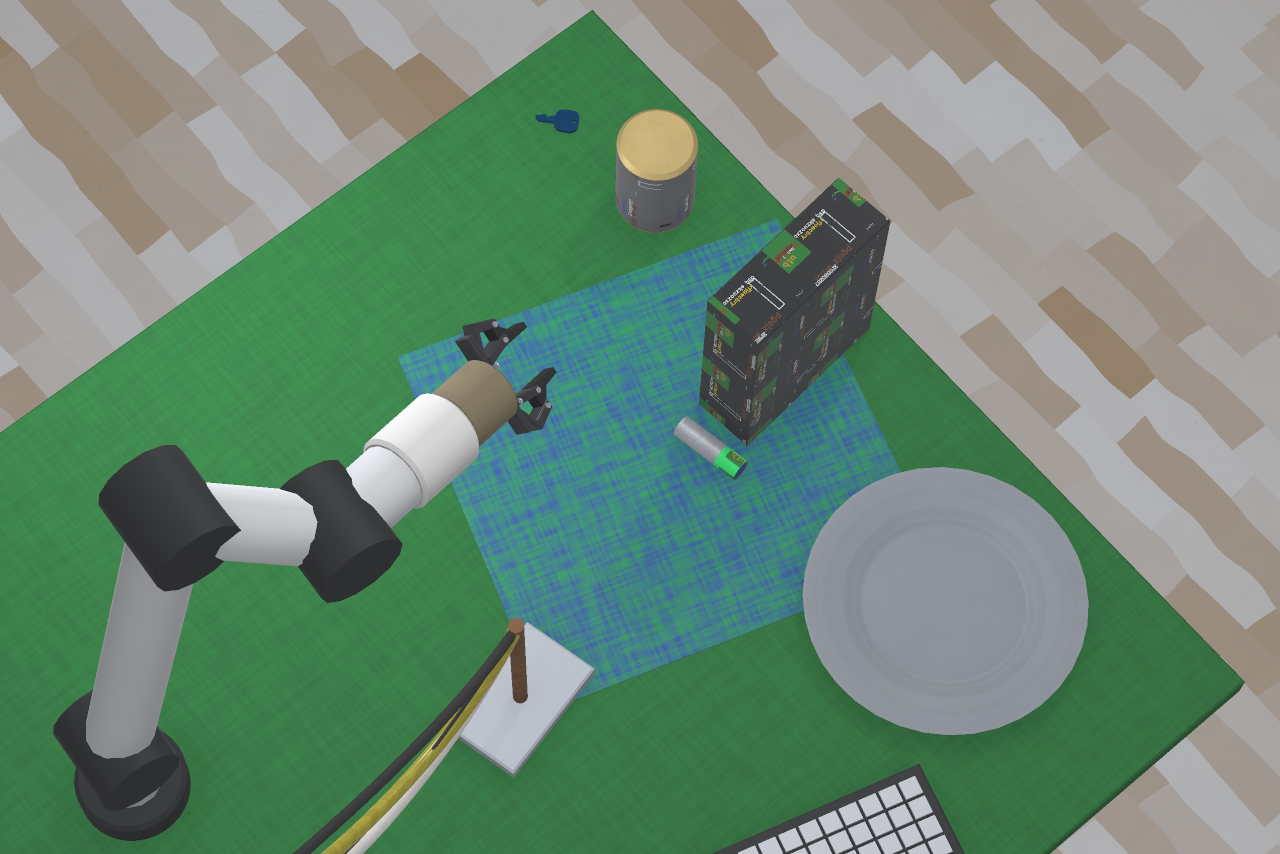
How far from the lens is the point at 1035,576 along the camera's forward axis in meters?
2.703

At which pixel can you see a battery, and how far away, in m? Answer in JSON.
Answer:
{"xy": [710, 447], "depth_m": 2.735}

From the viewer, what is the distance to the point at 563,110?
289.4 centimetres

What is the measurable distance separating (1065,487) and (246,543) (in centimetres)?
164.6

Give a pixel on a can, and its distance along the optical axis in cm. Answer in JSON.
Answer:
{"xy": [656, 170], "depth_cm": 274.9}

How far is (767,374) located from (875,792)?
1.221 ft

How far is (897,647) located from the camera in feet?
8.787

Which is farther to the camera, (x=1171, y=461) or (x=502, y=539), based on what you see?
(x=1171, y=461)

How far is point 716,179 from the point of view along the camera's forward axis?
2.871 m

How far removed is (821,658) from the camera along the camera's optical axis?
8.729 feet

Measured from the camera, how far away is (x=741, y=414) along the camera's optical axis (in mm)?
2712

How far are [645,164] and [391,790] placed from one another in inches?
25.30

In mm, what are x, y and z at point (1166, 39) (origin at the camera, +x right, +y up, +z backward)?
(678, 499, -3918)

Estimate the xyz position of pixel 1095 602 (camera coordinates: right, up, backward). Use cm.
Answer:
(40.5, -15.6, -270.4)

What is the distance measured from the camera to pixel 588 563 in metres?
2.710

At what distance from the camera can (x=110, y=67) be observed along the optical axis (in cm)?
387.5

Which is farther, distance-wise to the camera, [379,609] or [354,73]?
[354,73]

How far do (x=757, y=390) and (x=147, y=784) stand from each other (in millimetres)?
622

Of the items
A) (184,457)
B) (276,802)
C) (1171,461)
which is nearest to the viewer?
(184,457)
